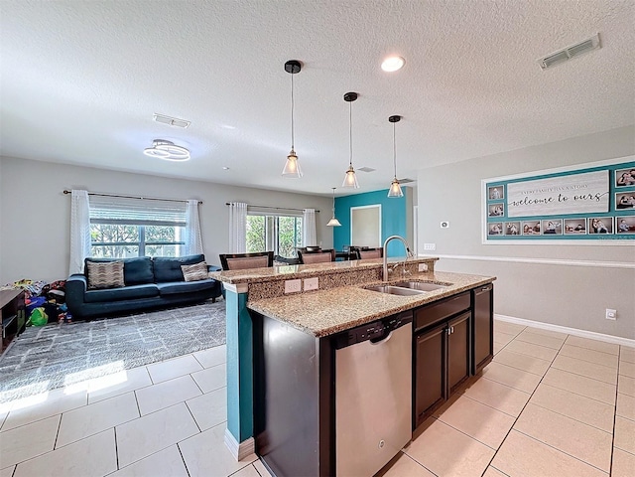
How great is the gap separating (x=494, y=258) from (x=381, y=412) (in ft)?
12.0

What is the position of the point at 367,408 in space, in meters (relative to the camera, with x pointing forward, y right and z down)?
(1.35, 0.25, 0.84)

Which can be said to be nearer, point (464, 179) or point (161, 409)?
point (161, 409)

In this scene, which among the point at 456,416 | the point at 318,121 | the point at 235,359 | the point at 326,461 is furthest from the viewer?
the point at 318,121

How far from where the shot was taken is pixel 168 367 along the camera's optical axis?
269 centimetres

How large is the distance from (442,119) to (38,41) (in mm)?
3369

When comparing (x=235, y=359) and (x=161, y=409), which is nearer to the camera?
(x=235, y=359)

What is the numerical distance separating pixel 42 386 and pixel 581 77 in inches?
200

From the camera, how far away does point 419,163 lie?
15.4ft

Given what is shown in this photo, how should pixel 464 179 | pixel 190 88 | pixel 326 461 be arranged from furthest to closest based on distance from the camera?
pixel 464 179 → pixel 190 88 → pixel 326 461

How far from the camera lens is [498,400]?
2150mm

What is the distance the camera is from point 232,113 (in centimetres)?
283

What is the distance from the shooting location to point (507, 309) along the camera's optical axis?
4.07m

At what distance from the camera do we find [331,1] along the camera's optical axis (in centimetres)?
148

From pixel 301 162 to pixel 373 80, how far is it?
8.35ft

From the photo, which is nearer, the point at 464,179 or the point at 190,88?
the point at 190,88

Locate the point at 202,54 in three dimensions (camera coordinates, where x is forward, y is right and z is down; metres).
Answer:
(1.90, -0.80, -1.28)

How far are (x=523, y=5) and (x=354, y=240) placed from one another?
6824mm

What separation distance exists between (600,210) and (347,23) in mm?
3732

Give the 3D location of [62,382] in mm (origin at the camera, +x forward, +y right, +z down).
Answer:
(2391, -2228, 1250)

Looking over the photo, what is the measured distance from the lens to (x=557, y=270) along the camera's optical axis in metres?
3.62

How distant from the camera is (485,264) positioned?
4246mm

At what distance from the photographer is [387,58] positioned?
6.36ft
